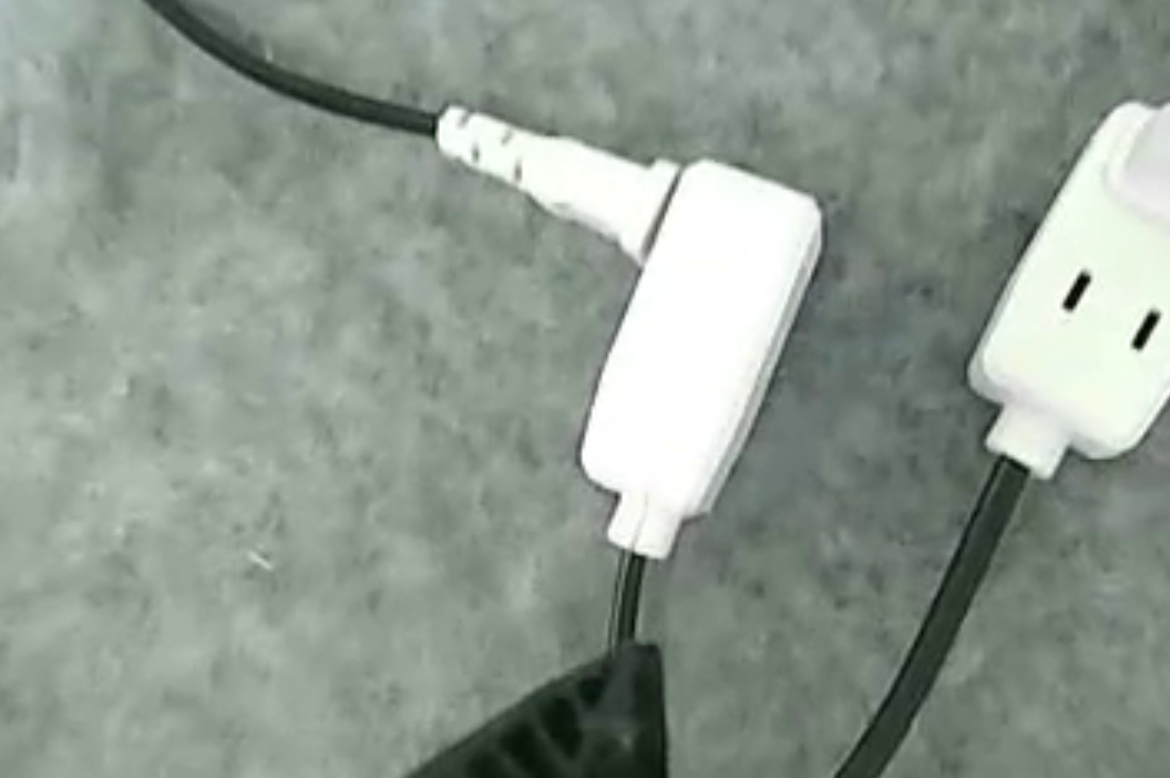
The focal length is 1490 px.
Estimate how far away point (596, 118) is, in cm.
24.3
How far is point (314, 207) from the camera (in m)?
0.238
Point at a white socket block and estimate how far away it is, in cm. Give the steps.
Location: (736, 251)
Edge pixels: (619, 542), (762, 180)
Size in the image = sqrt((762 - 619)^2 + (542 - 180)^2) = 389 px
Actual size ≈ 5.6 cm
Distance = focal length * actual size / size in the image = 1490 * 5.6 / 389 = 21.4 cm
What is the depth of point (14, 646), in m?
0.228
